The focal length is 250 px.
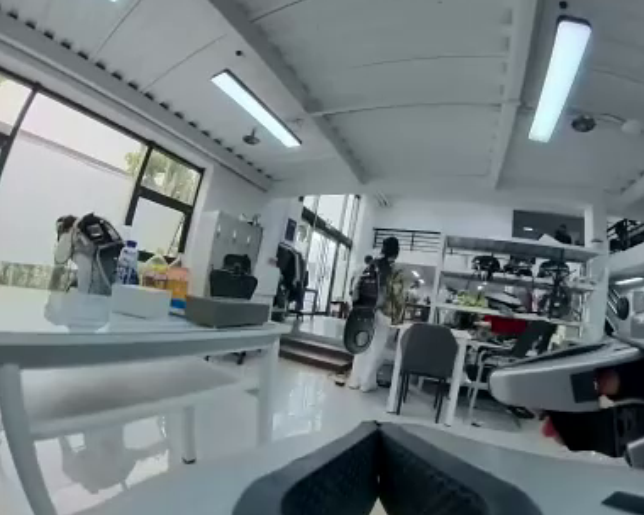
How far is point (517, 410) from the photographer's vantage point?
177.8 centimetres

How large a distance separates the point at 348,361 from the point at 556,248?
2.978 meters

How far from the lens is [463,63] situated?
169.7cm

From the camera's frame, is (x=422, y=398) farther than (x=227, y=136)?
No

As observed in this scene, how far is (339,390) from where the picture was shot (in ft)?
7.869

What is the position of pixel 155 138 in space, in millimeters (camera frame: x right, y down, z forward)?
(-2400, -1723, 3341)

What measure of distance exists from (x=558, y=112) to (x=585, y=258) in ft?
6.481

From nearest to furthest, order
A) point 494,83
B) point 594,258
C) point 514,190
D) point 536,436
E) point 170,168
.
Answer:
1. point 536,436
2. point 494,83
3. point 594,258
4. point 514,190
5. point 170,168

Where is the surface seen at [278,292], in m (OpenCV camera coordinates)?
(-0.883, 0.690, 5.181)

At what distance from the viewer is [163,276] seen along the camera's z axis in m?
0.969

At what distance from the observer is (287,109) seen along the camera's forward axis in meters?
2.924

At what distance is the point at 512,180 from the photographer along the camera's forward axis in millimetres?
2983

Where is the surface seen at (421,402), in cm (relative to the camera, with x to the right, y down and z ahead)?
(96.5, 146.2, 216.9)

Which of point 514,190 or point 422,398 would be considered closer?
point 422,398

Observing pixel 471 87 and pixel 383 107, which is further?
pixel 383 107

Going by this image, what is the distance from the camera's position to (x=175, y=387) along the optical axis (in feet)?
2.218

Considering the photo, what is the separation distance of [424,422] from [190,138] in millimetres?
4517

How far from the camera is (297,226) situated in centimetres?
544.1

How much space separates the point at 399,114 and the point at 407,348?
2452 mm

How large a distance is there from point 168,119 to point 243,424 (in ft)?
12.290

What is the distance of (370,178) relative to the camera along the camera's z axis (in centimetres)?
412.4

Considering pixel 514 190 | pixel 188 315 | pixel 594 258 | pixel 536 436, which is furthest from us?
pixel 514 190

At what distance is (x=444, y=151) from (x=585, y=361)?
3547 millimetres
